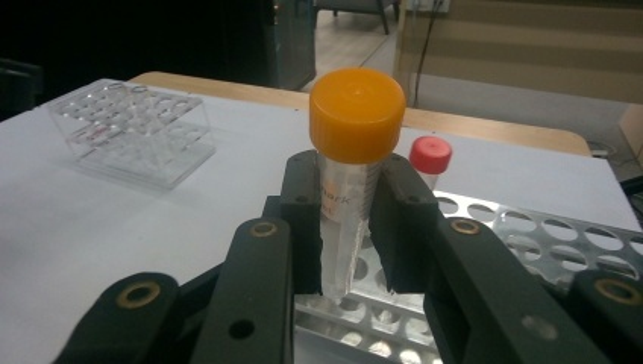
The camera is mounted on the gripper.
| width of the orange cap @ (x=358, y=103) | 0.018 m |
| the orange cap @ (x=358, y=103) camera depth | 0.062 m |
